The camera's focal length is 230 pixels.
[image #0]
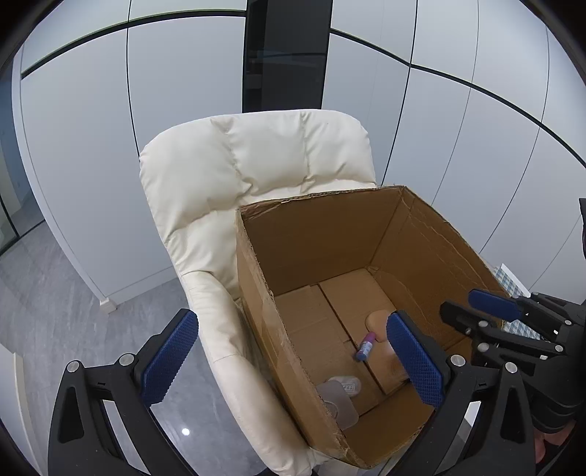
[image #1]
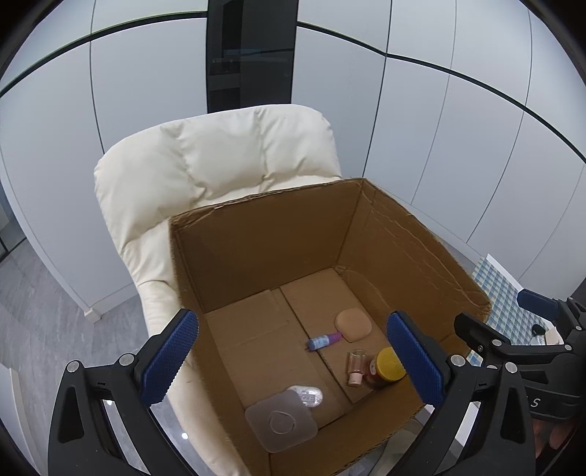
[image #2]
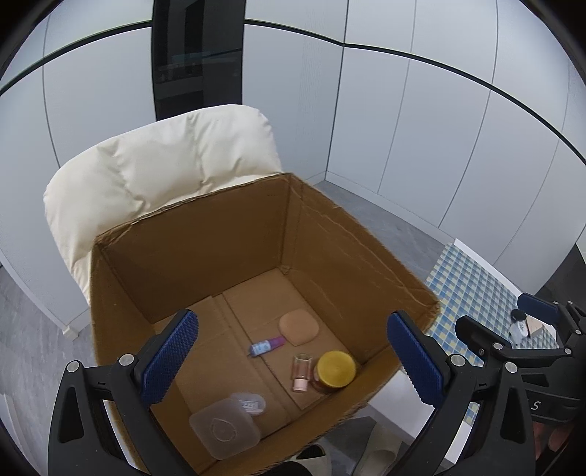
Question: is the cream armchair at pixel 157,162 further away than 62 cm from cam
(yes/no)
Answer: no

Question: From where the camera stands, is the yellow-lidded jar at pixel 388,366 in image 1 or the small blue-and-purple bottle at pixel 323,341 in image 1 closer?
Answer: yellow-lidded jar

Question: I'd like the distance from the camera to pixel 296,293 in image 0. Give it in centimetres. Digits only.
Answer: 42.0

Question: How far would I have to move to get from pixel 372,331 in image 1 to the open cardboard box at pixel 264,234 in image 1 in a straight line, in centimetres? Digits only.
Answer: 26.4

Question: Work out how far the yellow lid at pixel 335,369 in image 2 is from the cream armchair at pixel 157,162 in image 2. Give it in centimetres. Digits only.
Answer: 46.2

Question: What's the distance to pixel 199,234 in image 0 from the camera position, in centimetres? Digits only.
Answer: 34.4

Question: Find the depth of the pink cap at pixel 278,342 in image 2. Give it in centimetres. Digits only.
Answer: 33.8

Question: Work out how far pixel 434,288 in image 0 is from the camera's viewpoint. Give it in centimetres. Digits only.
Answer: 33.5

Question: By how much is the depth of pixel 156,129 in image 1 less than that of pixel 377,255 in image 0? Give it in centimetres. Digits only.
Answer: 15.3

